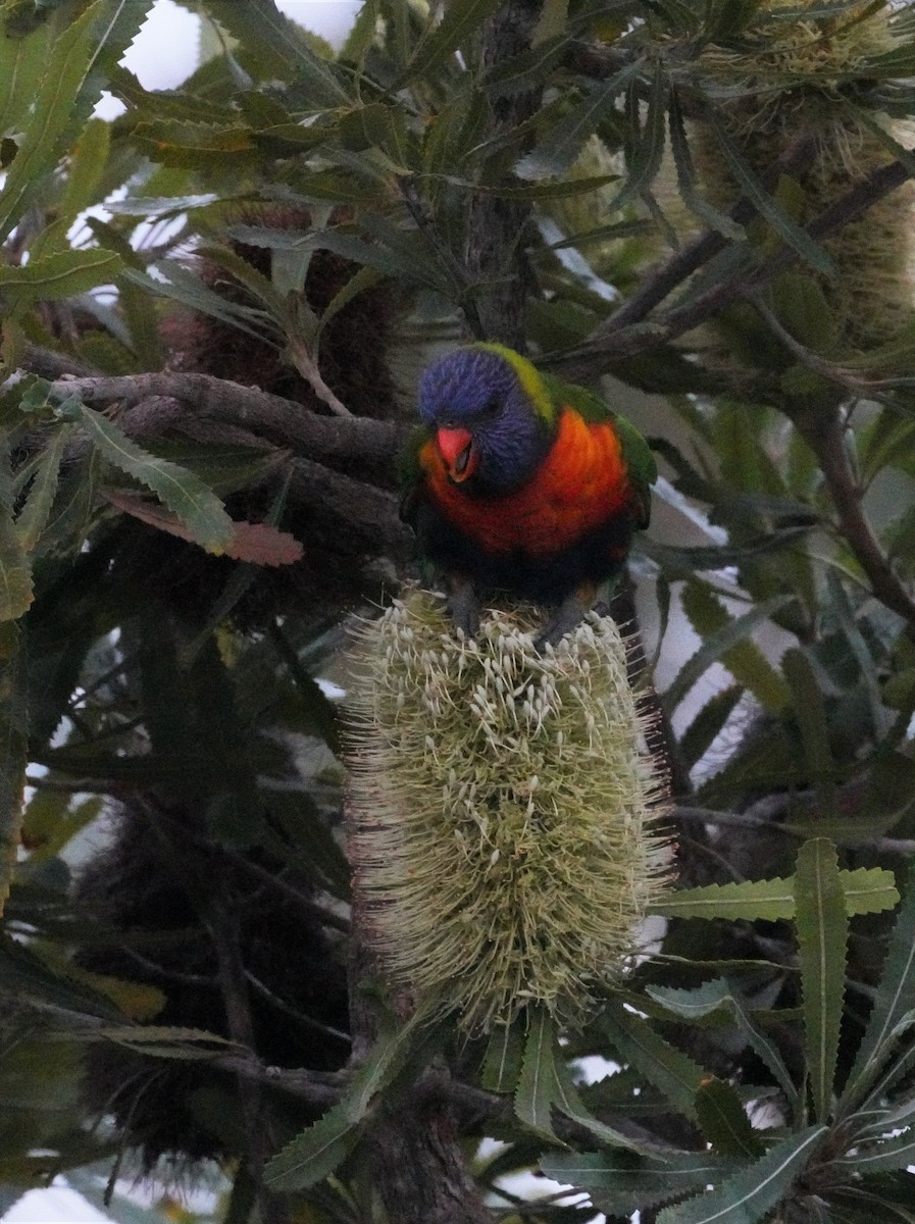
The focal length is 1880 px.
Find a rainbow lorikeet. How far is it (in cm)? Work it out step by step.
Pixel: (522, 483)
Edges: (456, 351), (583, 613)
Apparent size = sqrt((583 - 456)**2 + (613 - 351)**2) = 291 px
Actual size ~ 10.2 cm
Distance = focal length * actual size / apparent size = 1880 * 10.2 / 291 = 65.9 cm
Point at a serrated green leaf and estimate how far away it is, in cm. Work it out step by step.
Pixel: (821, 962)
Edges: (818, 837), (823, 1119)
Apparent size = sqrt((823 - 818)**2 + (1119 - 837)**2) = 282 px
Actual size ~ 8.1 cm
Distance = focal length * actual size / apparent size = 1880 * 8.1 / 282 = 54.0 cm
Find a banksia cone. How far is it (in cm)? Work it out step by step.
Pixel: (499, 813)
Edges: (434, 596), (525, 1004)
Apparent size = sqrt((525 - 434)**2 + (1004 - 596)**2) = 418 px
Actual size ~ 12.7 cm
Distance = focal length * actual size / apparent size = 1880 * 12.7 / 418 = 57.1 cm
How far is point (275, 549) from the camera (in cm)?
53.5
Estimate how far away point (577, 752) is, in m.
0.571
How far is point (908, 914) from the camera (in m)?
0.551
